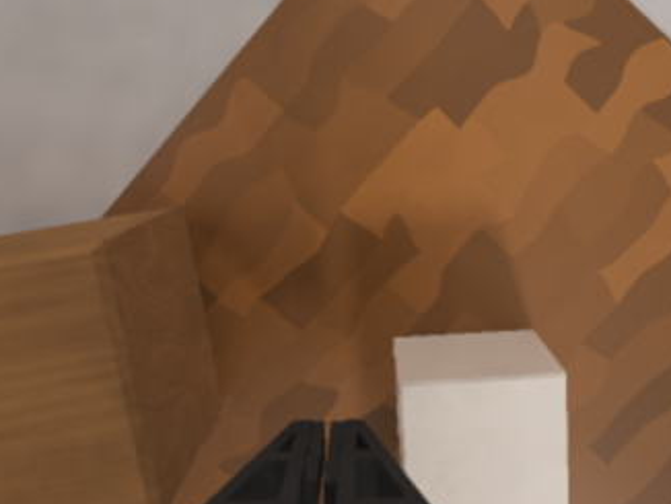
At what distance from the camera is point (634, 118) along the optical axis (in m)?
0.116

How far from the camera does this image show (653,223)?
0.122m

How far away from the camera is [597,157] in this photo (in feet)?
0.390

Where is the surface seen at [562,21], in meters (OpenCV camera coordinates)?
(0.049, -0.049, 0.113)

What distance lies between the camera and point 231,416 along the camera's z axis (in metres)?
0.138

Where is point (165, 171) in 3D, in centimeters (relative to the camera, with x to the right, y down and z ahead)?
(-3.6, -1.8, 12.6)

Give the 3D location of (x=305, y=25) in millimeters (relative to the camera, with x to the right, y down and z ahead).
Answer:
(-6, -48, 117)

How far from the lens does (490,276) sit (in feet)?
0.416

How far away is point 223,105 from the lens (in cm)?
12.2

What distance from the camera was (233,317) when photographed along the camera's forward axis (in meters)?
0.133

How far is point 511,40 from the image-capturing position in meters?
0.114

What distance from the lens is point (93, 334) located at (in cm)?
9.3
